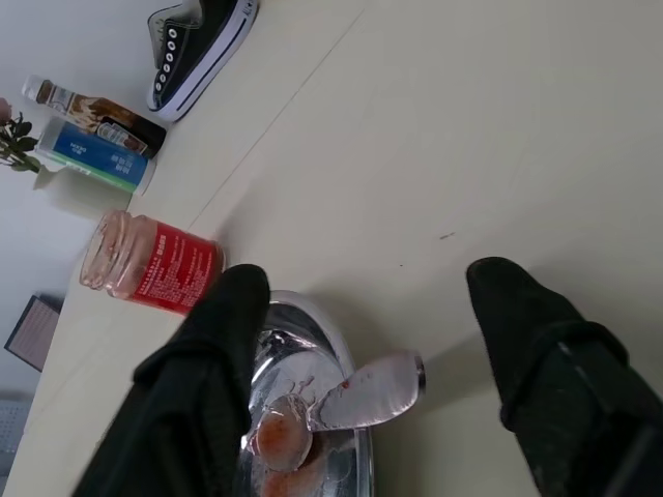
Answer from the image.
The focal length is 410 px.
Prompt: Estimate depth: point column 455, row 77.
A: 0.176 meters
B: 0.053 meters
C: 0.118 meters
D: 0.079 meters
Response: A

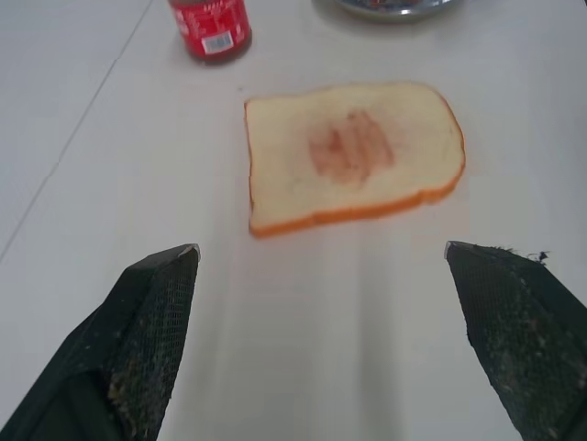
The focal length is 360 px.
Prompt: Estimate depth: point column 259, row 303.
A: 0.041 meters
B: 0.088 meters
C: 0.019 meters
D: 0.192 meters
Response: D

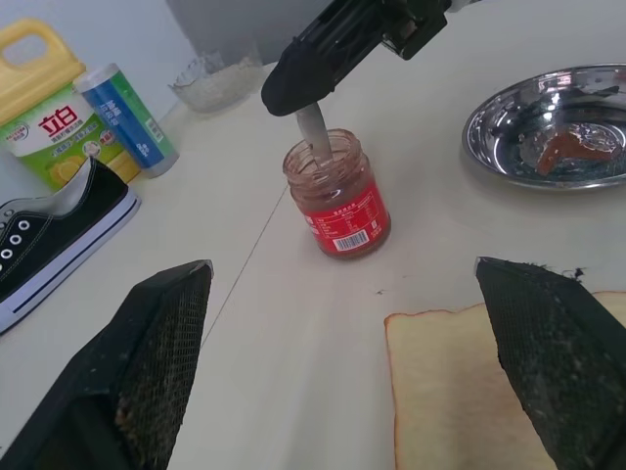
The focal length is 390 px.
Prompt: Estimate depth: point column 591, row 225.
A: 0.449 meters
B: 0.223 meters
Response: B

